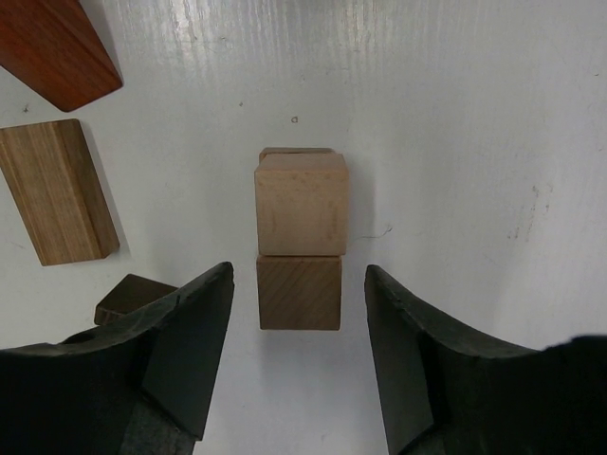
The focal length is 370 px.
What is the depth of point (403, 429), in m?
0.085
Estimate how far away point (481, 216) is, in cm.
16.8
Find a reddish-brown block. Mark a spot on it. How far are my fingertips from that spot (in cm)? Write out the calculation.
Where the fingertips would meet: at (297, 271), depth ≈ 14.9 cm
Reddish-brown block: at (298, 288), depth ≈ 13.1 cm
Forward = object depth - fingertip depth = 13.1 - 14.9 = -1.8 cm
Right of the fingertips ≈ 0.1 cm
Down from the fingertips ≈ 0.4 cm
Total distance = √(forward² + right² + down²) = √((-1.8)² + 0.1² + 0.4²) = 1.8 cm
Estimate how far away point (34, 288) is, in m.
0.183
